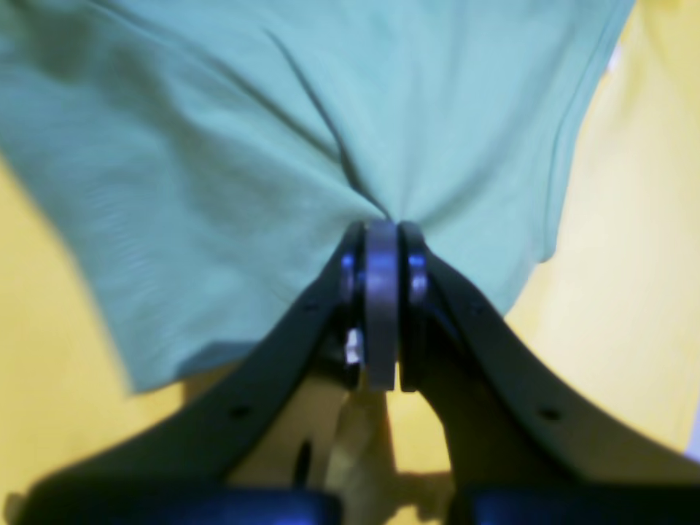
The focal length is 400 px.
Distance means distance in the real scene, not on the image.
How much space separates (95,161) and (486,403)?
0.408 feet

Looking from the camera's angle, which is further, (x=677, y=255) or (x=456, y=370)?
(x=677, y=255)

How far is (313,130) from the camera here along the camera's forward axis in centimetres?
14.6

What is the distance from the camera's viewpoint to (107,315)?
127 mm

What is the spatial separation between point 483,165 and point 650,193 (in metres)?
0.143

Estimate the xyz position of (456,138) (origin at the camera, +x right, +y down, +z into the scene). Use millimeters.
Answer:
(48, -55, 173)

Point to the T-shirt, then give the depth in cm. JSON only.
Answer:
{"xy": [249, 146], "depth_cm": 13.6}

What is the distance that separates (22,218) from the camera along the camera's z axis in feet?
0.389

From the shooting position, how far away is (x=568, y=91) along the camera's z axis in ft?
0.662

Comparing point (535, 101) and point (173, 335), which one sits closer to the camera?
point (173, 335)

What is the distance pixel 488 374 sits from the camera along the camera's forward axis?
0.202ft

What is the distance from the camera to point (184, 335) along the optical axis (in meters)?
0.135

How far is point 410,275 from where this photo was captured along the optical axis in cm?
9.0

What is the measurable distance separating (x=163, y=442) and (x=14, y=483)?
10.3cm

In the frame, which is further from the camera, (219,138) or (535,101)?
(535,101)

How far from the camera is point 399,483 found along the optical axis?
16.7cm

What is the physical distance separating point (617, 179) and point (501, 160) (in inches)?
3.71

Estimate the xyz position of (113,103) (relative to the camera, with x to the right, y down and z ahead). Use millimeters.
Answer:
(-69, -46, 124)
